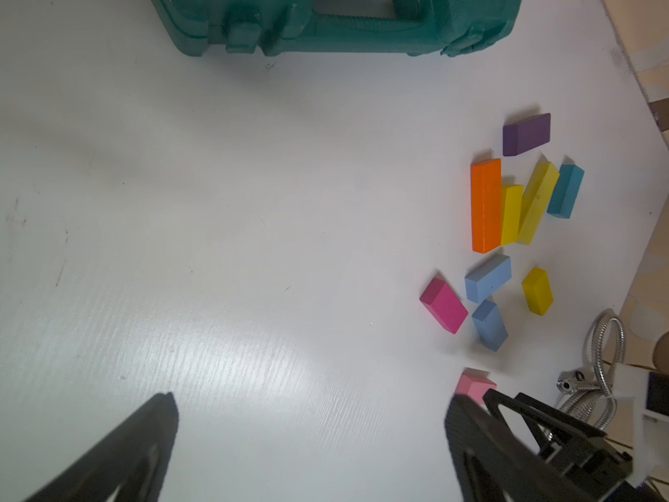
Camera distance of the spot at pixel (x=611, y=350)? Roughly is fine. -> 58 cm
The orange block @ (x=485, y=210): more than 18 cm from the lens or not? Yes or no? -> yes
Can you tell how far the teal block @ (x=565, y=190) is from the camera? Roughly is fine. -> 38 cm
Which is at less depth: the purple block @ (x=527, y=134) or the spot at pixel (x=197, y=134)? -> the spot at pixel (x=197, y=134)
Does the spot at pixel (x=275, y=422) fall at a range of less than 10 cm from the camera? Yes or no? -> no
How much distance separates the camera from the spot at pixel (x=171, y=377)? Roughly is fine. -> 19 cm
